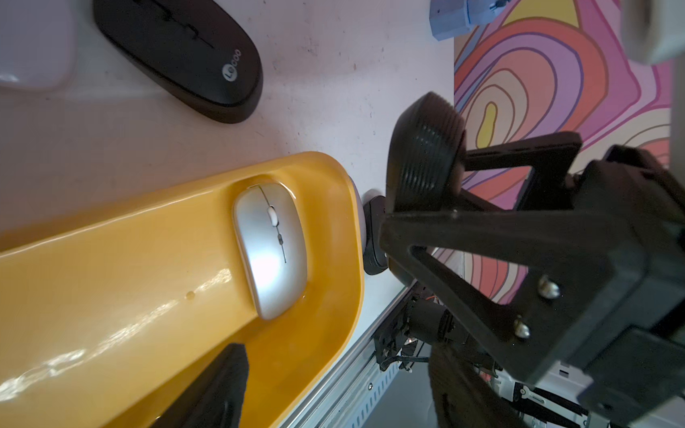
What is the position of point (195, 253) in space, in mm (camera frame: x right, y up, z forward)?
(-106, -26, 191)

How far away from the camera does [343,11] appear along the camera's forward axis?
274mm

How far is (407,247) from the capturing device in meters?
0.13

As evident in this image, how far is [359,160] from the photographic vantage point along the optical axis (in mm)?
324

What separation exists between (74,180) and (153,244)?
0.05 meters

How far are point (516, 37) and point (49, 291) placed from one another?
68.3 centimetres

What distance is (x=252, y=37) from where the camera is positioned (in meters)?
0.20

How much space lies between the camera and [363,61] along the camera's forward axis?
0.31m

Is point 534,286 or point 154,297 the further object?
point 154,297

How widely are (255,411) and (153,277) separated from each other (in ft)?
0.37

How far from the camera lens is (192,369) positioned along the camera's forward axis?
19.9 centimetres

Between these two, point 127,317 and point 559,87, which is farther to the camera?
point 559,87

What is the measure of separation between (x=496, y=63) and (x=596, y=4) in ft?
0.48

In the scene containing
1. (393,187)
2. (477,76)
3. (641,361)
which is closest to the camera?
(641,361)

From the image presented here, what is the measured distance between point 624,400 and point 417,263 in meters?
0.08

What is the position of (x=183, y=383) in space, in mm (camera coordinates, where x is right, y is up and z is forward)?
(-114, -114, 193)

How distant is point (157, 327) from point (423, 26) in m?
0.47

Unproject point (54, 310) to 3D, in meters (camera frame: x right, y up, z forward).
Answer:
(-0.152, -0.048, 0.139)

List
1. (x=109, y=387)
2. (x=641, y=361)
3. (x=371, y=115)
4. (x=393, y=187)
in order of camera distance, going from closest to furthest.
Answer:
(x=641, y=361) < (x=393, y=187) < (x=109, y=387) < (x=371, y=115)

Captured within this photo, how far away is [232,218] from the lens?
0.20 metres

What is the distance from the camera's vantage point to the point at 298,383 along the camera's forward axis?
8.21 inches

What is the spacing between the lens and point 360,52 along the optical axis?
30.2 cm

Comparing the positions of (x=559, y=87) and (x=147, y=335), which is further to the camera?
(x=559, y=87)
